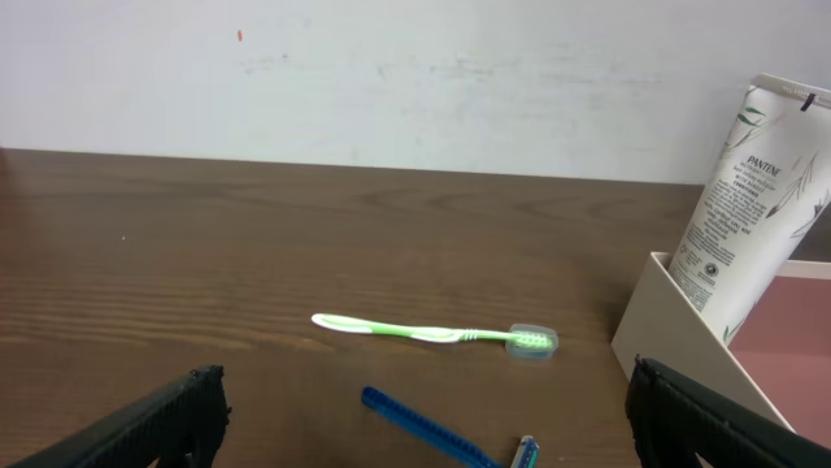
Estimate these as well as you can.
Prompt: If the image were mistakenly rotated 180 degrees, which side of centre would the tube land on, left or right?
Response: Left

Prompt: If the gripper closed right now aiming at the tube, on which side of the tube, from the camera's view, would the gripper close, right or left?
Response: Left

